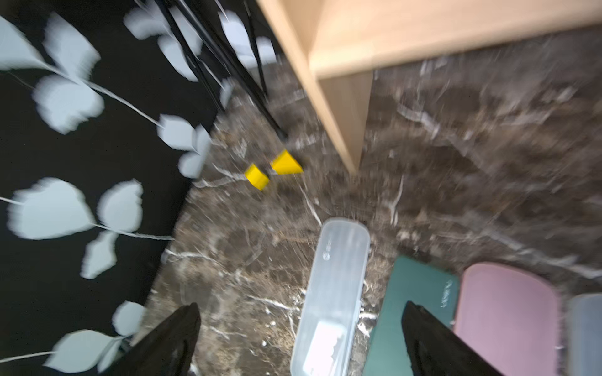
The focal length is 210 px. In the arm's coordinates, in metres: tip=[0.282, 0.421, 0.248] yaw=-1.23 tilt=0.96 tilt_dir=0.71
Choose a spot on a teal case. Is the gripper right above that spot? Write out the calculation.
Teal case: at (419, 284)
Spot straight below the gripper: (379, 300)
Error right in the image ~ 0.052 m
Error up in the image ~ 0.019 m
Image right, in the arm's axes = (cos(yaw), sin(yaw)) = (cos(-1.23), sin(-1.23)) = (0.334, -0.942)
Image up, in the arm's axes = (-sin(yaw), cos(yaw)) = (0.942, 0.334)
Move = error right * image right + error up * image up = 0.052 * (0.334, -0.942) + 0.019 * (0.942, 0.334) = (0.035, -0.043) m
Target = tip + move = (0.282, 0.421) + (0.035, -0.043) = (0.317, 0.378) m
Distance to move = sqrt(0.035**2 + (-0.043)**2) = 0.055 m
Lined up (within 0.02 m)? 0.055 >= 0.02, so no
